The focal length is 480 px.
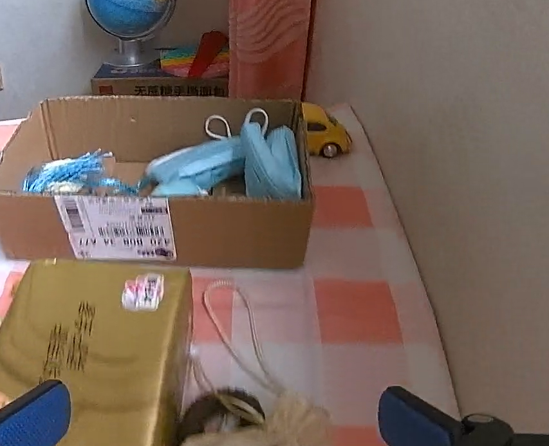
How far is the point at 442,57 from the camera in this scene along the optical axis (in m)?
0.323

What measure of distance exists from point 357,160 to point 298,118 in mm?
108

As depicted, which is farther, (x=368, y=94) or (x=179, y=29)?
(x=179, y=29)

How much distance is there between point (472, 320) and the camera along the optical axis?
0.268 meters

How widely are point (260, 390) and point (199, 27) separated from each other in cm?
114.1

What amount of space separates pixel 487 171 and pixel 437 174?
7.2cm

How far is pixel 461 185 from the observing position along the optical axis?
0.296 meters

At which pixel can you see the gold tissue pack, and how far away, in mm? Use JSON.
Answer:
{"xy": [95, 351], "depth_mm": 204}

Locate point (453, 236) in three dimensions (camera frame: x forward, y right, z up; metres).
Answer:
(0.305, 0.120, -0.007)

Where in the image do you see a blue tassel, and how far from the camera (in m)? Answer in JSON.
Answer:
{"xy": [63, 170], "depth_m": 0.368}

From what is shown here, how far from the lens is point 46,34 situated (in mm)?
1154

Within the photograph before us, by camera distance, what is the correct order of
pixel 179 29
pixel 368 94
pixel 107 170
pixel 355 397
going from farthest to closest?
pixel 179 29
pixel 368 94
pixel 107 170
pixel 355 397

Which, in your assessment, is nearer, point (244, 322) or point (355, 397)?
point (355, 397)

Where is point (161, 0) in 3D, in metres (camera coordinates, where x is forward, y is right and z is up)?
(0.991, -0.244, 0.512)

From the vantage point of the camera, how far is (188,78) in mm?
1033

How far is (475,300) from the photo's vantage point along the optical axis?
269 mm

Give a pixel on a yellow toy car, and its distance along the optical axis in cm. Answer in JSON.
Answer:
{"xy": [327, 135], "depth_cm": 45.5}

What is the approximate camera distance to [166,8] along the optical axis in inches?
40.15

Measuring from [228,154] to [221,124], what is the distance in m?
0.040

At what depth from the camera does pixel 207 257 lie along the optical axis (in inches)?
12.87
